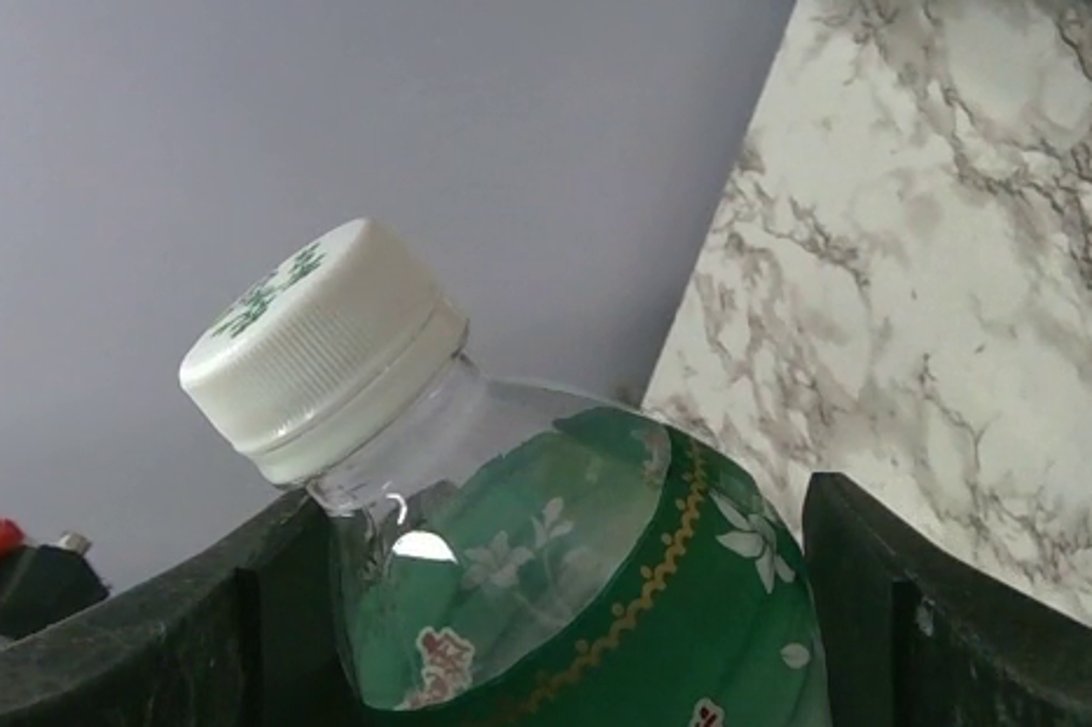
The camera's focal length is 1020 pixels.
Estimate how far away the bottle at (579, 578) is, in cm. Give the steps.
True size ≈ 5.2 cm
Endpoints: (358, 695), (753, 488)
Size in pixels = √((753 − 358)² + (695 − 488)²) = 446 px
Distance = focal length × true size / size in pixels = 1020 × 5.2 / 446 = 11.9 cm
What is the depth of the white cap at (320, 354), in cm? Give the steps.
True size ≈ 2.8 cm
Endpoints: (225, 438), (422, 266)
Size in pixels = √((422 − 225)² + (438 − 266)²) = 262 px
Distance = focal length × true size / size in pixels = 1020 × 2.8 / 262 = 10.9 cm
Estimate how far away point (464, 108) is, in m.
0.651
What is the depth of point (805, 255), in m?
0.586
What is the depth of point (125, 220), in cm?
63.1
